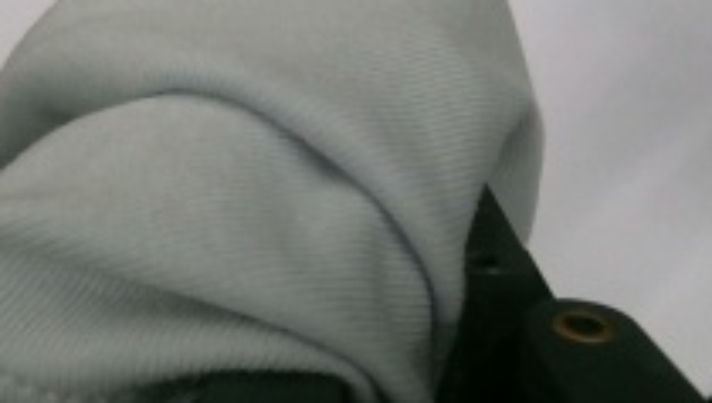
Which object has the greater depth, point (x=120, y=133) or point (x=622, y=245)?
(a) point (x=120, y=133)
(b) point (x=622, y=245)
b
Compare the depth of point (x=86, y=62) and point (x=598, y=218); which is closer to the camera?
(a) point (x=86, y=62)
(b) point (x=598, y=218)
a
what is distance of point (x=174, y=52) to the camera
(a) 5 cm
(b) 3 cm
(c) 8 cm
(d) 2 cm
c
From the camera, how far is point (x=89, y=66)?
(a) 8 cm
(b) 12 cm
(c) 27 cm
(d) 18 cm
a
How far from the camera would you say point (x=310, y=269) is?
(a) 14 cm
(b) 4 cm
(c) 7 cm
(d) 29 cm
c
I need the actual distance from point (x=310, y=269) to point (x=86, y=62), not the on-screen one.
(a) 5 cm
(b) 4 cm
b
